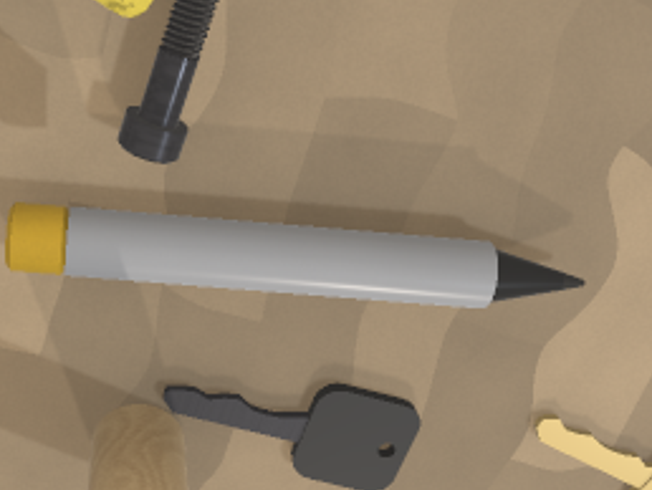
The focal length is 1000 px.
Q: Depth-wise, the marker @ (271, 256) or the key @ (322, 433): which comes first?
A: The marker is nearer the lens.
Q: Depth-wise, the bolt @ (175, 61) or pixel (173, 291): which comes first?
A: The bolt @ (175, 61) is nearer the lens.
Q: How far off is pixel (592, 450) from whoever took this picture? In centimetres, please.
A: I'd say 24 cm.
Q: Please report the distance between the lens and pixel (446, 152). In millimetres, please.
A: Looks like 206 mm.
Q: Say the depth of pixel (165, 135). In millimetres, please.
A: The camera is 181 mm from pixel (165, 135).
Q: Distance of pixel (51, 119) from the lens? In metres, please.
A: 0.19 m, roughly.
